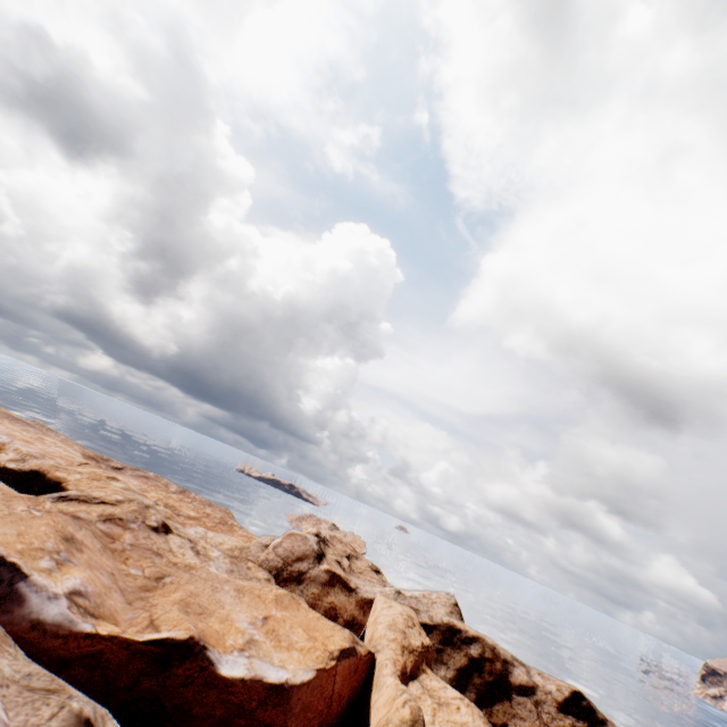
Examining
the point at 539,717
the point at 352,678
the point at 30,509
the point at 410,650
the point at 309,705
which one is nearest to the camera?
the point at 30,509

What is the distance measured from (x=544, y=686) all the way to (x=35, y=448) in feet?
175

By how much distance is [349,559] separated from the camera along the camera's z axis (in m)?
57.2

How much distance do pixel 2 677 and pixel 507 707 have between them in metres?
40.4

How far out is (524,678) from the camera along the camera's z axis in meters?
35.0

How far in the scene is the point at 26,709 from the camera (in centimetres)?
987

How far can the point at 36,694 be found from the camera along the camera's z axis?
34.4 feet

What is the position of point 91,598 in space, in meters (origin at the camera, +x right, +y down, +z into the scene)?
(-12.30, 10.61, 16.44)

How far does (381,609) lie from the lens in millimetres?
33562

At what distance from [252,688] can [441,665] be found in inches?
1016

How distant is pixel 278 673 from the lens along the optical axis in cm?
1894

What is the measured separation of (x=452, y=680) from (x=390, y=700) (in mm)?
15906

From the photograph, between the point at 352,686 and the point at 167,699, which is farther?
the point at 352,686

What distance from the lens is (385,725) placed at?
21781 mm

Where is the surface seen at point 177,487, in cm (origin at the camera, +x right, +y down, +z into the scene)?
(-2705, 1811, 5294)

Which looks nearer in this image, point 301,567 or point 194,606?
point 194,606

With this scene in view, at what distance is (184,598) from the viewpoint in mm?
22500

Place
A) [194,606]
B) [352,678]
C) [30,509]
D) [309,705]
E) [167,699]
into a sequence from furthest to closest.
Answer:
[352,678] > [194,606] > [309,705] > [30,509] > [167,699]

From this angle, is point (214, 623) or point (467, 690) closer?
point (214, 623)

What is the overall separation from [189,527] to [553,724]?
4108 centimetres

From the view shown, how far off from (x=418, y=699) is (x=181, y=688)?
663 inches

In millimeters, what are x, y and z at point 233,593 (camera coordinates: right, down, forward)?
(-9314, 16473, 26031)

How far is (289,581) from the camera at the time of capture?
1581 inches
